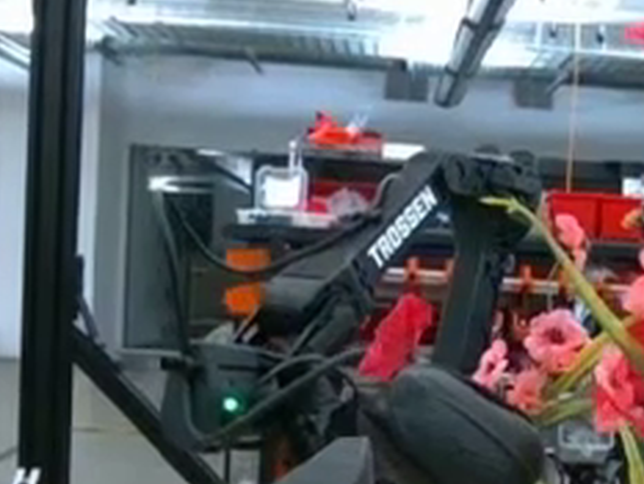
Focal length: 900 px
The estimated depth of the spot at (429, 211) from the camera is 77.3 cm.
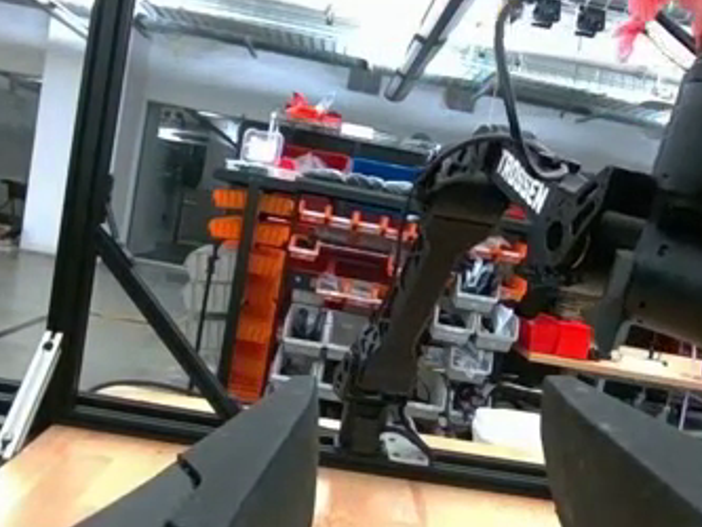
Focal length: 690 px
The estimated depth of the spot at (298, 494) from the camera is 8.8 cm.
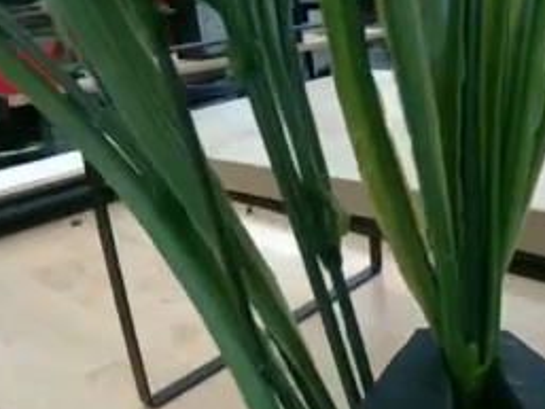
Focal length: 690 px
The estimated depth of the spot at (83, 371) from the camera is 41.0 cm.
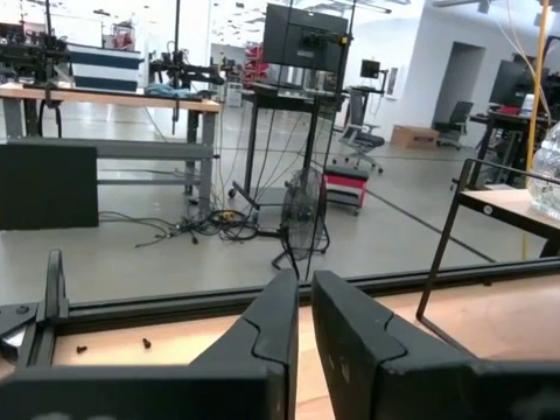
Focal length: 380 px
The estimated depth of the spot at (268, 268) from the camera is 211.9 cm.
